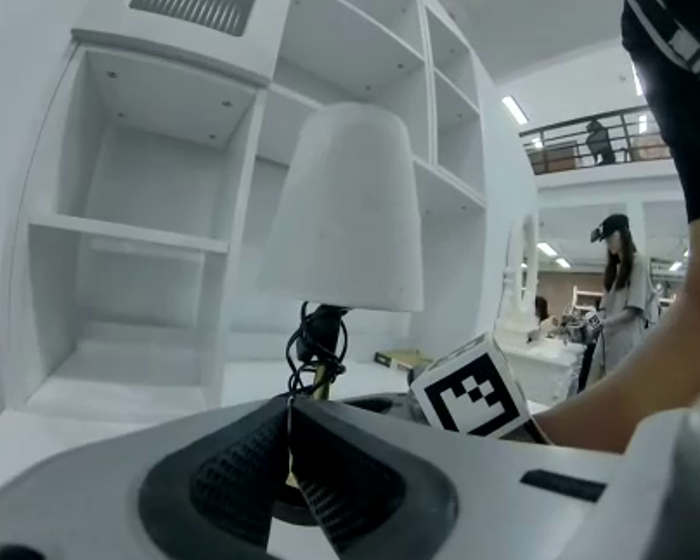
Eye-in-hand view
Operator: quick q: the spot at 80,378 farther from cam than the spot at 307,262? Write 1 for yes and 0 for no.
Robot: 1
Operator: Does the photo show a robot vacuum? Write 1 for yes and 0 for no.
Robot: 0
Operator: Find the shade. Give the pixel, then the depth in cm.
Robot: 347,214, 18.0 centimeters
